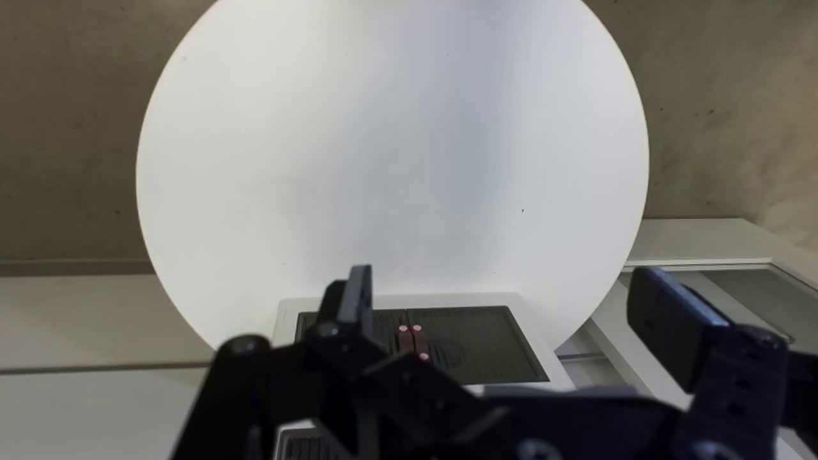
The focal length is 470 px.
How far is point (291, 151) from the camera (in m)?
0.79
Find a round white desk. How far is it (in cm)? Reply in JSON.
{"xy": [397, 147], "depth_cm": 80.3}
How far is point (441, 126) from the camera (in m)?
0.80
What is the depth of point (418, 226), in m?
0.86
